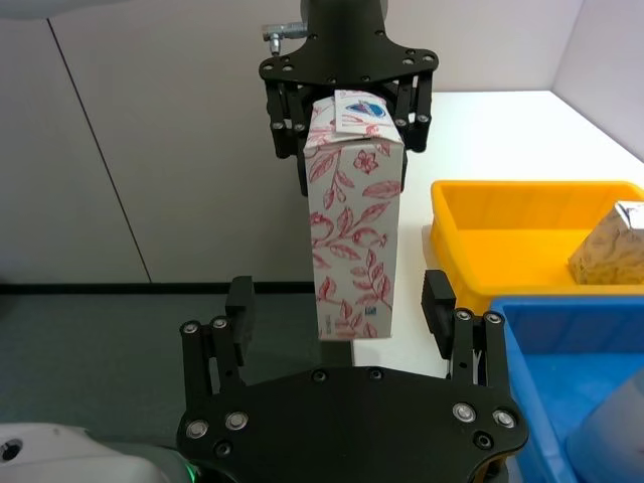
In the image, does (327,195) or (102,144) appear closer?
(327,195)

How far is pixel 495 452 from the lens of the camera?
9.7cm

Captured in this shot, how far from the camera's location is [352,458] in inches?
3.75

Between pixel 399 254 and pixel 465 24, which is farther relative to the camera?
pixel 465 24

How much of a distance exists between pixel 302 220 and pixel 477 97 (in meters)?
0.505

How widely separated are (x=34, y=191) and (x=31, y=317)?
0.456 m

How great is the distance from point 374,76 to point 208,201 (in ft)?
2.874

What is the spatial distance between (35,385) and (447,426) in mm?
1262

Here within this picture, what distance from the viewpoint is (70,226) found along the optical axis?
106.5 centimetres

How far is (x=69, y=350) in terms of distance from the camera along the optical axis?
3.620 feet

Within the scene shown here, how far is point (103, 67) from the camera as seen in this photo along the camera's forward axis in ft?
2.585

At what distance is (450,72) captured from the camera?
32.60 inches

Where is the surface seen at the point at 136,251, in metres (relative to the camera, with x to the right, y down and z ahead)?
(-0.534, 0.033, 1.122)

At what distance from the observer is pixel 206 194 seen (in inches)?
39.01

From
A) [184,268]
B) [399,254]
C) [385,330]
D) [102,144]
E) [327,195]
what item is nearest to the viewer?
[327,195]

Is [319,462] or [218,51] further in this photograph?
[218,51]

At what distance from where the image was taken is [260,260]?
1.142 m

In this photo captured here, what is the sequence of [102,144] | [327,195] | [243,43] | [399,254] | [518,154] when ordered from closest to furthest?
1. [327,195]
2. [399,254]
3. [518,154]
4. [243,43]
5. [102,144]

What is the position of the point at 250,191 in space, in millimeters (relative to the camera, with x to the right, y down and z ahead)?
(-183, -119, 983)

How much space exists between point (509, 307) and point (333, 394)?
0.812 ft

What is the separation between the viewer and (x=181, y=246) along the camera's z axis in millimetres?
1108

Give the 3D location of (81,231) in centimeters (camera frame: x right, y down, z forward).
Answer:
(-66.5, -2.1, 107.5)

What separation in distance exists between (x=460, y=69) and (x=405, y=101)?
737 millimetres
